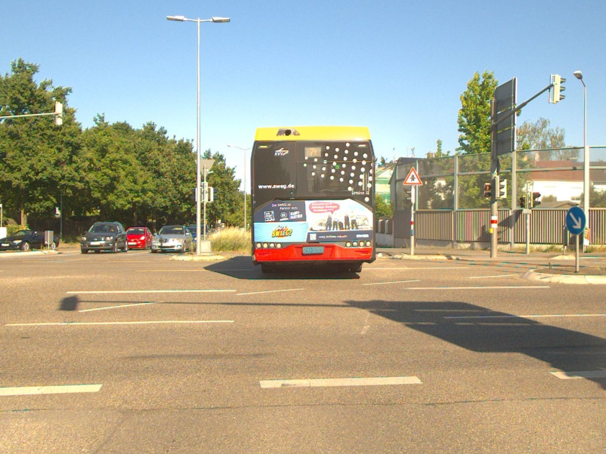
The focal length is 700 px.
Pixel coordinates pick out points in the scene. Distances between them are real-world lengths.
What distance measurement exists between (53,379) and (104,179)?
60248 millimetres

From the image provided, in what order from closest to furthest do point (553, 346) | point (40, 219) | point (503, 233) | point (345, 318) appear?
point (553, 346) < point (345, 318) < point (503, 233) < point (40, 219)

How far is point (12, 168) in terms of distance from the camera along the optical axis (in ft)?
179

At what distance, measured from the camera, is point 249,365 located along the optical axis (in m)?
7.16

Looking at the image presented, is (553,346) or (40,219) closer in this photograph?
(553,346)

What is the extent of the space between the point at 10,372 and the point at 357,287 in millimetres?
7512

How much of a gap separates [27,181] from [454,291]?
47.2 meters

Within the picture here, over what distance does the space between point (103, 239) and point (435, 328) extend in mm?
31159

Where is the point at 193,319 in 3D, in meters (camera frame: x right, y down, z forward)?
(-1.52, 1.22, 9.80)

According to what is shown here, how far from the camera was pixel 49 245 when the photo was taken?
4155 cm

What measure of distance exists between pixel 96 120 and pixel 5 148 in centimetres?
2761

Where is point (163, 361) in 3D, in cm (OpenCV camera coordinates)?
(-141, 131, 724)

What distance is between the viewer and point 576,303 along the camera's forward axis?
11059mm

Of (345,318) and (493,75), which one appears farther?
(493,75)

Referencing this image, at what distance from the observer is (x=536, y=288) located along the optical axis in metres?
13.0

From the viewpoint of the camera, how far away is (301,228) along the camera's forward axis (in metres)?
13.8

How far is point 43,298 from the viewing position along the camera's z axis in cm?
1206

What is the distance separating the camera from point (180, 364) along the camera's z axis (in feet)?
23.5

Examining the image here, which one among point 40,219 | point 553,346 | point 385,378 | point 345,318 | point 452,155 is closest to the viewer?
point 385,378

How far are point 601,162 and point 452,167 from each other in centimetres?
1013

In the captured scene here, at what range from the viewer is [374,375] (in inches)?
263

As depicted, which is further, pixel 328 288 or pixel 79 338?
pixel 328 288

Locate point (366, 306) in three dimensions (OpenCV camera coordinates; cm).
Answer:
(99, 118, 1099)
